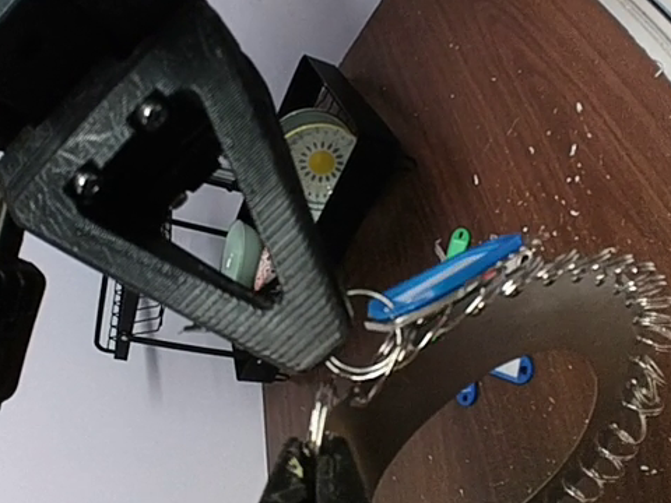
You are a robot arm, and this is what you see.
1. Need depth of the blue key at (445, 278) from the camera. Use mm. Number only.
101
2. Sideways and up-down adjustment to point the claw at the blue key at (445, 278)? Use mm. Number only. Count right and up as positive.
[+28, +31]
